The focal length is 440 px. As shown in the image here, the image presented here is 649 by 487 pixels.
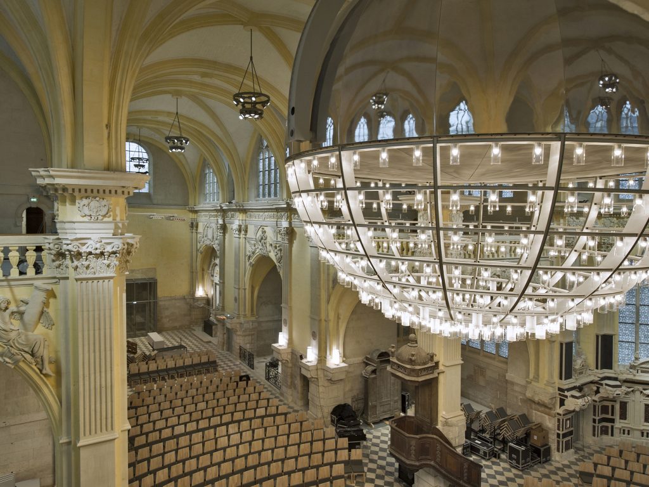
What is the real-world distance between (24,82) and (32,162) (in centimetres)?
158

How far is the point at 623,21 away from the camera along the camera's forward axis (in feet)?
3.30

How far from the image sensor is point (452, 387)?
11445 millimetres

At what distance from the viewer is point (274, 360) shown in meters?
18.6

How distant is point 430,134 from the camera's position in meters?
1.09

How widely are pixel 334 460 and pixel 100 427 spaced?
519 centimetres

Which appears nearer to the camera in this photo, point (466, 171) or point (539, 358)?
point (466, 171)

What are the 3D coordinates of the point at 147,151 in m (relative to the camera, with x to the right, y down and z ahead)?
(-9.82, -5.11, 24.56)

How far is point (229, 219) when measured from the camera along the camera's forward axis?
21.3m

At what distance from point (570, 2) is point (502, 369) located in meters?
15.6

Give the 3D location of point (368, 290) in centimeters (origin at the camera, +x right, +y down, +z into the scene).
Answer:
(24, 25, 240)

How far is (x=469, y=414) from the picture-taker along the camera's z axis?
46.9 feet

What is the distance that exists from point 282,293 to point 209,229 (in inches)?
361

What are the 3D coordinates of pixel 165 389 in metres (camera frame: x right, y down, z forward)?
(-4.84, 4.45, 13.51)

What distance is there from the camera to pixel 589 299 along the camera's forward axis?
2.43 meters

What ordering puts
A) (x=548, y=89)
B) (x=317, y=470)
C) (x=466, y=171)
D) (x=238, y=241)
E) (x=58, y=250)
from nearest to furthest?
(x=548, y=89) < (x=466, y=171) < (x=58, y=250) < (x=317, y=470) < (x=238, y=241)

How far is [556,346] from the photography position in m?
12.6

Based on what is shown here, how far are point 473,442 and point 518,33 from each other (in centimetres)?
1387

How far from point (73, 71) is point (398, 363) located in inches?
355

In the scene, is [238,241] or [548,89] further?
[238,241]

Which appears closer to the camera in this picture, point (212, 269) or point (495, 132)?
point (495, 132)

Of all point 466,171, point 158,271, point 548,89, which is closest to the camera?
point 548,89

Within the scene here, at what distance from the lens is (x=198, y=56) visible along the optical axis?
13078 mm
